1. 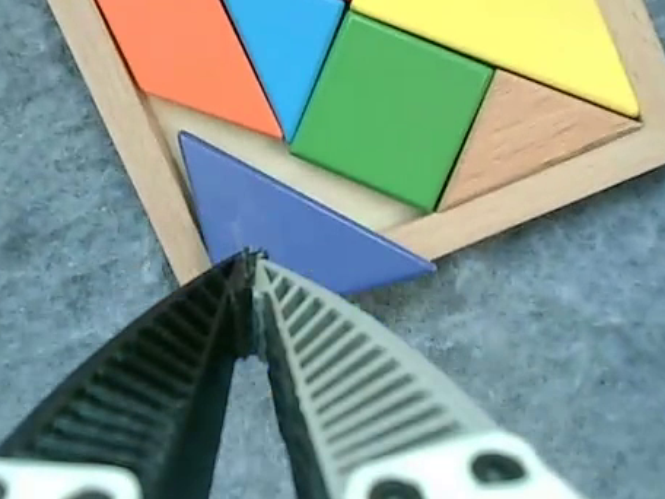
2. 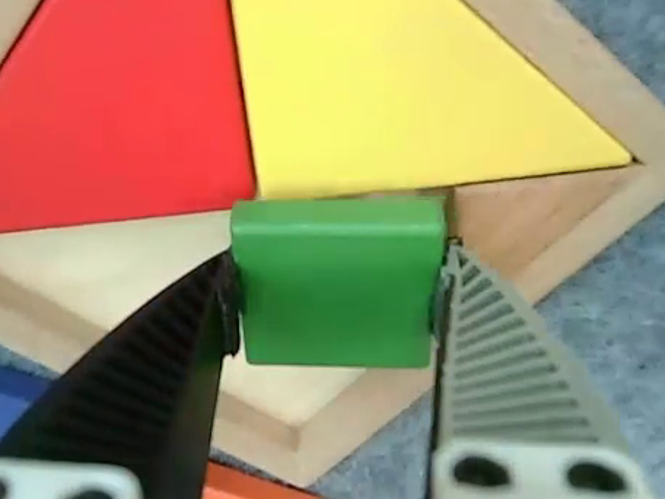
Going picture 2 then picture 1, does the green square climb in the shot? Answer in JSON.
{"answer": "yes"}
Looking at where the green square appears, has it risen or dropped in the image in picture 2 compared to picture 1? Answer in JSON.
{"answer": "dropped"}
